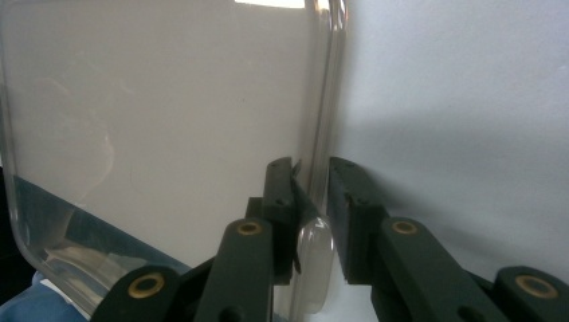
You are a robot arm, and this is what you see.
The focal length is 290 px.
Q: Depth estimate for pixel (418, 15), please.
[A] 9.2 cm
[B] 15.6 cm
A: A
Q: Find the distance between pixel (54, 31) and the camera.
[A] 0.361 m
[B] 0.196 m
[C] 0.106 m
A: B
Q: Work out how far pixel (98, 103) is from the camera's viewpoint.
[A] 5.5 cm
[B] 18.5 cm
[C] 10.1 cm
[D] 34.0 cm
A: B
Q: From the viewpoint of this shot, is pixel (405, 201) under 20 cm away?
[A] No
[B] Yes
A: B
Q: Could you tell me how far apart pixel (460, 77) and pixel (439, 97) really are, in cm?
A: 0.8 cm
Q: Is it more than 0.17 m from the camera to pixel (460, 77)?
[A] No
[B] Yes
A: A
